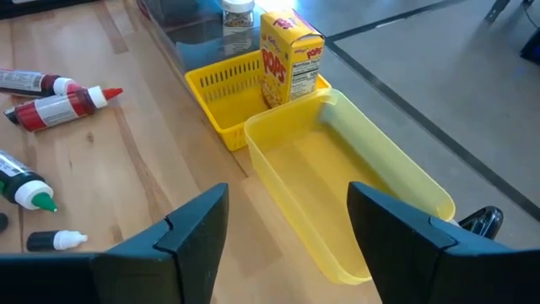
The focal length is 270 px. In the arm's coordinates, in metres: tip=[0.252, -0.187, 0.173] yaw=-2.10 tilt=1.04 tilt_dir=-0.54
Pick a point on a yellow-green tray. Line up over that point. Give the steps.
Yellow-green tray: pixel (319, 187)
Where the gripper would land: (278, 293)
Gap right in the picture ≈ 0.049 m
Gap up in the picture ≈ 0.110 m
Picture right, in the arm's axes = (cos(yaw), sin(yaw)) = (cos(-2.10), sin(-2.10)) = (-0.505, -0.863)
Picture up, in the arm's axes = (-sin(yaw), cos(yaw)) = (0.863, -0.505)
Move = gap right × picture right + gap up × picture up = 0.049 × (-0.505, -0.863) + 0.110 × (0.863, -0.505) = (0.070, -0.098) m
New position = tip + move = (0.252, -0.187) + (0.070, -0.098) = (0.322, -0.285) m
Length of the move = √(0.070² + (-0.098)²) = 0.120 m
Lined up before moving (within 0.02 m)? 0.120 ≥ 0.02, so no
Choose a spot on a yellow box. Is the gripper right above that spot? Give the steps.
Yellow box: pixel (291, 51)
Where the gripper would land: (278, 293)
Gap right in the picture ≈ 0.013 m
Gap up in the picture ≈ 0.196 m
Picture right, in the arm's axes = (cos(yaw), sin(yaw)) = (cos(-2.10), sin(-2.10)) = (-0.505, -0.863)
Picture up, in the arm's axes = (-sin(yaw), cos(yaw)) = (0.863, -0.505)
Move = gap right × picture right + gap up × picture up = 0.013 × (-0.505, -0.863) + 0.196 × (0.863, -0.505) = (0.163, -0.110) m
New position = tip + move = (0.252, -0.187) + (0.163, -0.110) = (0.415, -0.297) m
Length of the move = √(0.163² + (-0.110)²) = 0.197 m
Lined up (within 0.02 m)? 0.197 ≥ 0.02, so no
